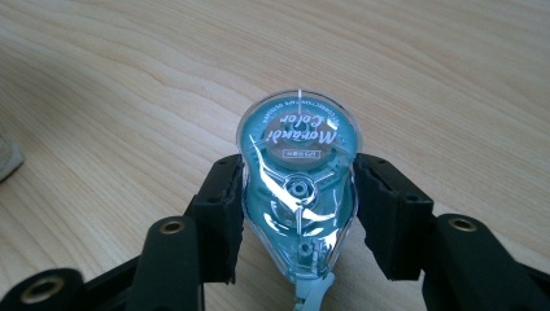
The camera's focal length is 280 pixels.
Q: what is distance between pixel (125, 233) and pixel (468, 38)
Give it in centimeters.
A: The distance is about 25.4 cm.
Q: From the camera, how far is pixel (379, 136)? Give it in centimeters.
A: Around 15.7 cm.
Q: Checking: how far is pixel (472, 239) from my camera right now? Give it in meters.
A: The camera is 0.062 m from pixel (472, 239).
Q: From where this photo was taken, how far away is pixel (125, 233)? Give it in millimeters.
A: Pixel (125, 233) sits about 128 mm away.
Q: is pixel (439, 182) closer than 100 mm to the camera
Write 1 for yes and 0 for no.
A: 0
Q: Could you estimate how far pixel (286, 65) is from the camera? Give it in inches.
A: Maybe 7.3 in.
